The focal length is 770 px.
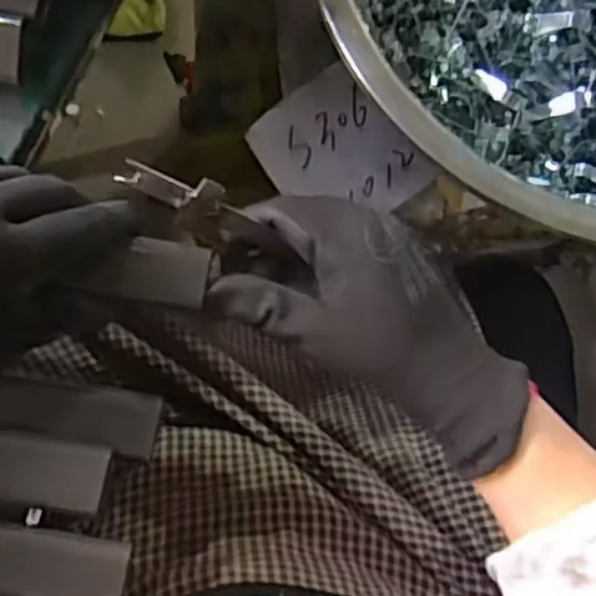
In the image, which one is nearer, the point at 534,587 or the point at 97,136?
the point at 534,587

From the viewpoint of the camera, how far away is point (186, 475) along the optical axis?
1.509ft

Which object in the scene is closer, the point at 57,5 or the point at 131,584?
the point at 57,5

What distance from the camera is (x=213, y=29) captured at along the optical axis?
0.513 meters

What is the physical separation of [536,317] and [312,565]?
31.8cm

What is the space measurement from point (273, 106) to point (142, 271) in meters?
0.202

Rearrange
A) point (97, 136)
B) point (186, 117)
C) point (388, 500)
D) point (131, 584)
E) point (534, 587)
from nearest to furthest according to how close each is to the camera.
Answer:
point (534, 587), point (131, 584), point (388, 500), point (186, 117), point (97, 136)

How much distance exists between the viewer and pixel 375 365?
1.117 feet

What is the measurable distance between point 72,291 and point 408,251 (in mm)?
148

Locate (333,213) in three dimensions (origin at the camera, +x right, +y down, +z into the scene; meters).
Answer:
(0.016, -0.039, 0.345)

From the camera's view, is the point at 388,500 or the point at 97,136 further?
the point at 97,136

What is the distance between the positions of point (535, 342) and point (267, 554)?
0.319m

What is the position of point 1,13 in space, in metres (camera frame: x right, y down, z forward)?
(-0.133, -0.129, 0.341)

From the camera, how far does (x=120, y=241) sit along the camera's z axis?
33.4 centimetres

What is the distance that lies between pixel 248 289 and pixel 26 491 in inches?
4.81

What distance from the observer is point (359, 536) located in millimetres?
443

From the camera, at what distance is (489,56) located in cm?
44.7

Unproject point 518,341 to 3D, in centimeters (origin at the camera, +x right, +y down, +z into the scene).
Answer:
(18.2, 3.4, 63.3)

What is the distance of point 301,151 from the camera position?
495 millimetres

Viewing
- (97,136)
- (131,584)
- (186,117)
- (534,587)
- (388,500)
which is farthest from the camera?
(97,136)

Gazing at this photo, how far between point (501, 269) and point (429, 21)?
25.9 centimetres

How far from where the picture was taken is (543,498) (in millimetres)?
337

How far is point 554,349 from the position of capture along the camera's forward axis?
63.3 centimetres
